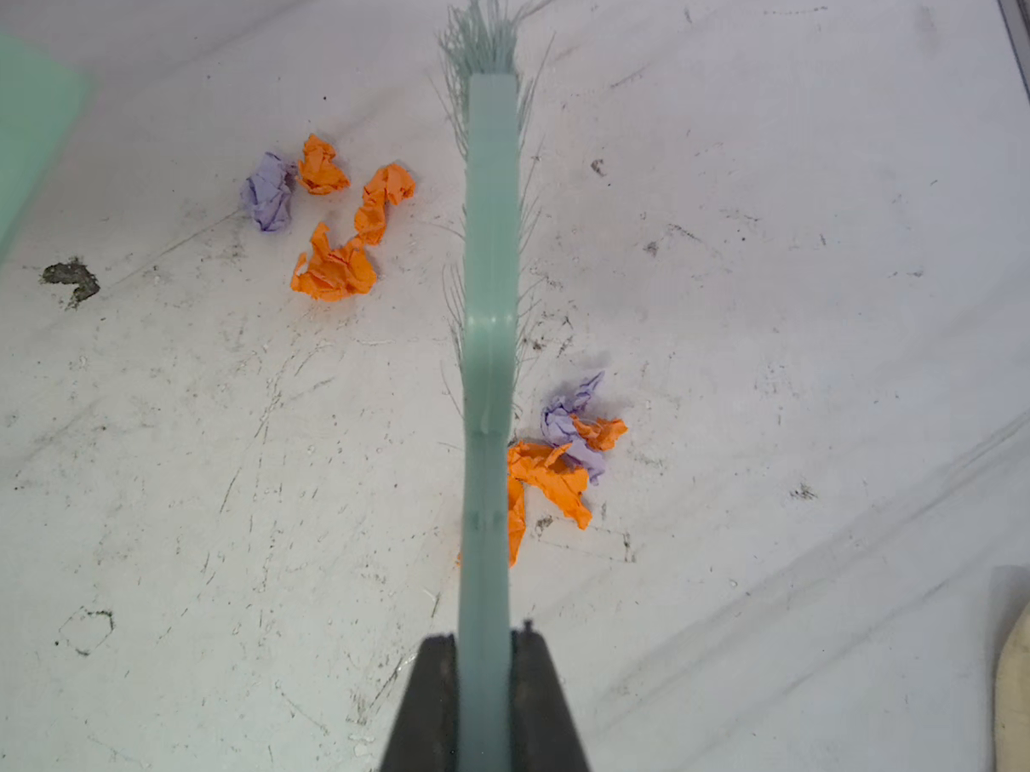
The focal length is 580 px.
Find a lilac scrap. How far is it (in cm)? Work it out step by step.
Pixel: (268, 188)
Opposite edges: (263, 232), (273, 153)
Span in the image = √((273 − 263)² + (232 − 153)²) = 80 px
Physical span ≈ 4.2 cm
Distance = focal length × physical span ÷ span in the image = 580 × 4.2 ÷ 80 = 30.4 cm
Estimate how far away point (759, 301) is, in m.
0.325
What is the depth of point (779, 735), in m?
0.274
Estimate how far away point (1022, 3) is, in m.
0.438
